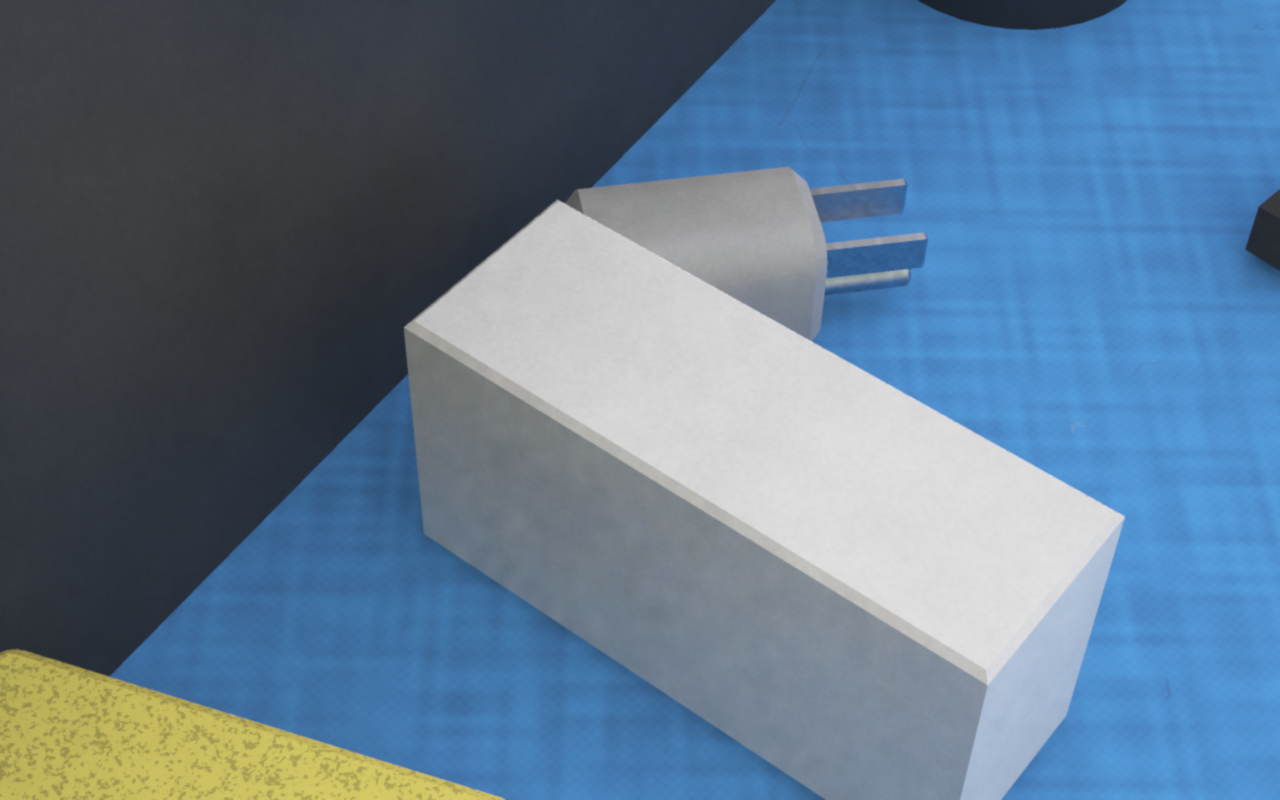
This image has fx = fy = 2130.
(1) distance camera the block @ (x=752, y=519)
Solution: Around 26.4 cm.
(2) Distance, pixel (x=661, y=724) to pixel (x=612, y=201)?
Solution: Around 8.4 cm.
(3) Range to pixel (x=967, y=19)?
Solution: Around 40.6 cm.
